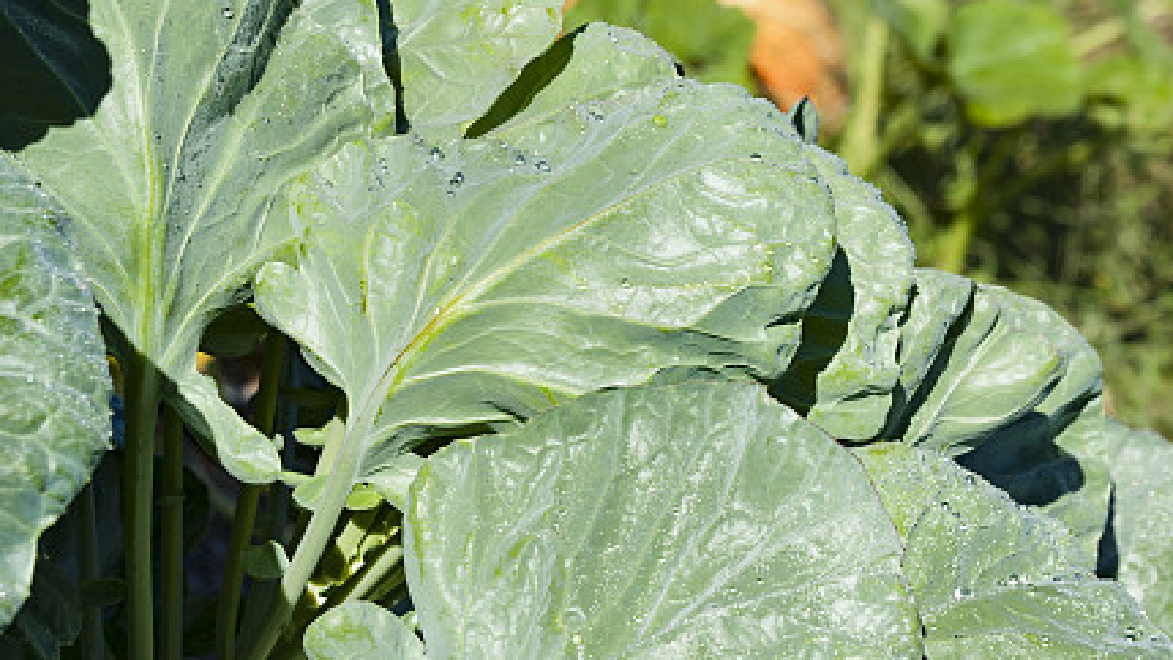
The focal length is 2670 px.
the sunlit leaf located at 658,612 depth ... 0.87 meters
